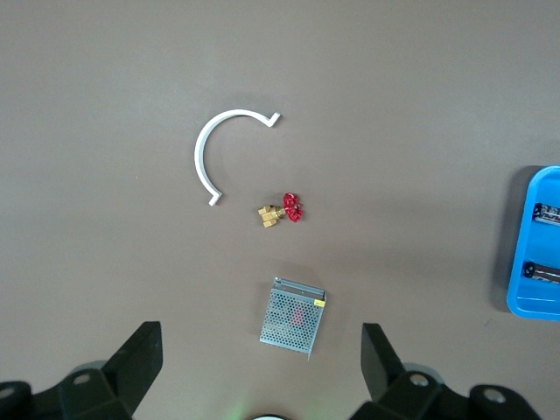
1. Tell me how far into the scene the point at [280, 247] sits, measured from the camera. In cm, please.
about 63.2 cm
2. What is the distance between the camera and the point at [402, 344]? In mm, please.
about 644 mm
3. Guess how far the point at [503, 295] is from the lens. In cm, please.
about 61.0 cm
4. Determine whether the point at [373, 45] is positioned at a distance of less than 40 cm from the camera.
no
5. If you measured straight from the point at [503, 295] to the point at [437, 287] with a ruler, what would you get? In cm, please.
about 11.9 cm
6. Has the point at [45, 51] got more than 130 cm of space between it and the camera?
no
